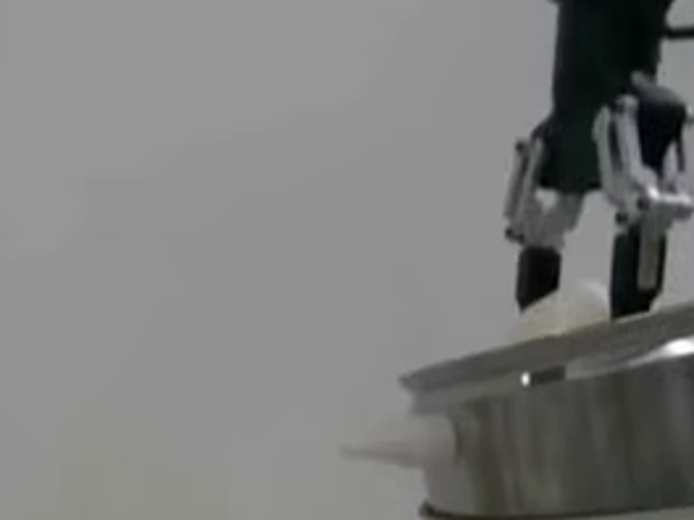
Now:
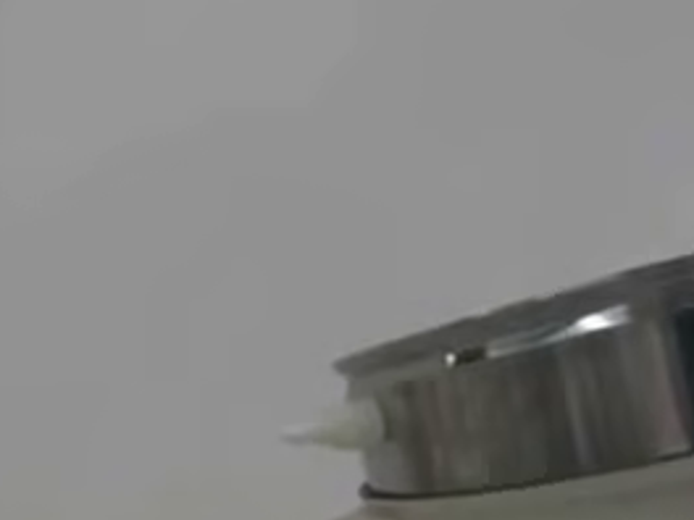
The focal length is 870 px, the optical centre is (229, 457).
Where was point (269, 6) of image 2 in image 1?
[339, 16]
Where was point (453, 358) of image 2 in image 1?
[528, 377]
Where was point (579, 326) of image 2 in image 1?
[667, 351]
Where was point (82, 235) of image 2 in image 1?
[137, 237]
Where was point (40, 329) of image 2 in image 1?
[89, 330]
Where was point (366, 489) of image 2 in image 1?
[427, 509]
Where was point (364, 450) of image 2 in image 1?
[427, 468]
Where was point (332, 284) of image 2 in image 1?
[388, 300]
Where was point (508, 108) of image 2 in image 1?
hidden
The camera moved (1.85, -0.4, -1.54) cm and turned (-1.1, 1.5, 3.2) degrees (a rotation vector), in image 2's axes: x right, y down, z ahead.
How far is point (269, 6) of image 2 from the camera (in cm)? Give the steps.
Match in image 1: (339, 16)
Lens distortion: small
Without the rotation = (339, 16) rotated by (1.1, -1.5, -3.2) degrees = (292, -9)
Shift in x = 292 - 269 = 23 px
Pixels from centre = 292 - 229 = 63 px
Depth = (focal length * move right - pixels from centre * move ahead) / shift = (870 * 1.85 - 63 * (-1.54)) / 23 = (1609.5 - (-97.02)) / 23 = 1706.52 / 23 = 74.2 cm
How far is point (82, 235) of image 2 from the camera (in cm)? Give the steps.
Match in image 1: (137, 237)
Lens distortion: small
Without the rotation = (137, 237) rotated by (1.1, -1.5, -3.2) degrees = (101, 225)
Shift in x = 101 - 82 = 19 px
Pixels from centre = 101 - 229 = -128 px
Depth = (focal length * move right - pixels from centre * move ahead) / shift = (870 * 1.85 - (-128) * (-1.54)) / 19 = (1609.5 - 197.12) / 19 = 1412.38 / 19 = 74.3 cm
